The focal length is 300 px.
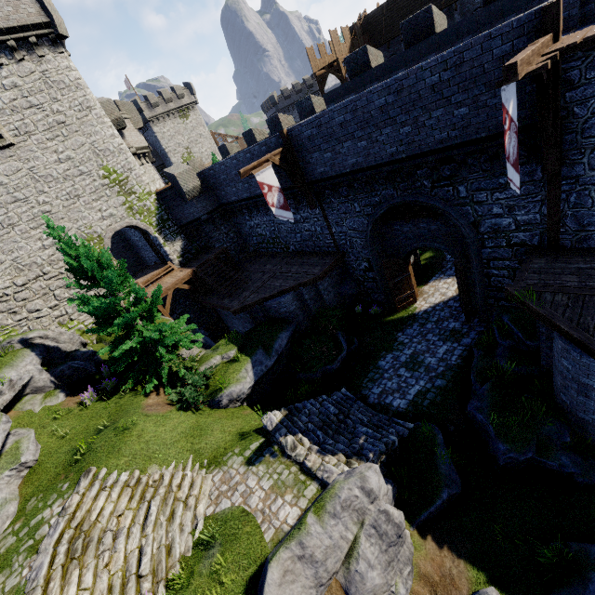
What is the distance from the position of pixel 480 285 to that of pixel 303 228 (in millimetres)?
10110

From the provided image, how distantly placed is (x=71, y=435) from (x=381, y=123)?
54.3 ft

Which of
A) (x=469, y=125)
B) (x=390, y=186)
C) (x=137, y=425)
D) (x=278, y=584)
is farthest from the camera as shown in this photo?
(x=390, y=186)

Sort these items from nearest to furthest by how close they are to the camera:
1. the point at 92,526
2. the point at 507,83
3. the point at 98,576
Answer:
1. the point at 507,83
2. the point at 98,576
3. the point at 92,526

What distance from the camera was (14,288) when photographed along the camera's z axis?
15781 mm

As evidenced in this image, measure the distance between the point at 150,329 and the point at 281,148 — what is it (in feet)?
33.8

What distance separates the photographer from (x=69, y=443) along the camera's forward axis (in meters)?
10.8

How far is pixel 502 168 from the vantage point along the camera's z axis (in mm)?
10047

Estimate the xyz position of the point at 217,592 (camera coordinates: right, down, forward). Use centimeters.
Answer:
(-188, 692, 697)

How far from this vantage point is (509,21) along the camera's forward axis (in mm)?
7645

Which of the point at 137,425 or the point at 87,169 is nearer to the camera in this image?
the point at 137,425

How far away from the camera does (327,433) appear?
33.9ft

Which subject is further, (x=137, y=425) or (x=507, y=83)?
(x=137, y=425)

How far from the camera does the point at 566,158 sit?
8.84m

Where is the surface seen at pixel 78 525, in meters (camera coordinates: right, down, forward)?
(-6.13, 6.40, 8.34)

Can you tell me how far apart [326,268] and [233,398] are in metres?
8.29

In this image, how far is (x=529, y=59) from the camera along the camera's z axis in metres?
6.06

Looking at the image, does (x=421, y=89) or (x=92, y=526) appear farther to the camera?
(x=421, y=89)

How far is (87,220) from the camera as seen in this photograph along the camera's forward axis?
1795cm

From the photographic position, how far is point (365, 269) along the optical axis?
56.4 feet

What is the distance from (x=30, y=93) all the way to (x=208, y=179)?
980cm

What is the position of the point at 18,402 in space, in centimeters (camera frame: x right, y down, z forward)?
(-1135, 425, 1209)

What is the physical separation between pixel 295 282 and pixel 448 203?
27.4ft
